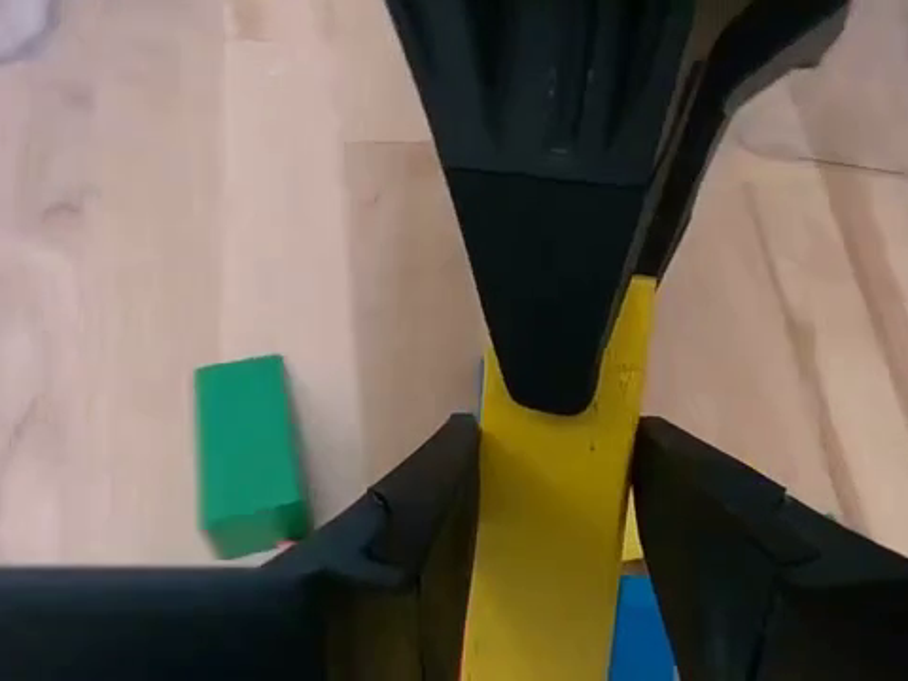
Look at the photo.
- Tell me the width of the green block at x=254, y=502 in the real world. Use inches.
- The green block at x=254, y=502: about 1.1 in.
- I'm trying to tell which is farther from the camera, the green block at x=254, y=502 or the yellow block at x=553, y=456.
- Probably the green block.
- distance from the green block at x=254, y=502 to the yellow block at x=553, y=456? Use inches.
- I'd say 4.7 in.
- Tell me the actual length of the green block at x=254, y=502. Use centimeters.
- 6.2 cm.
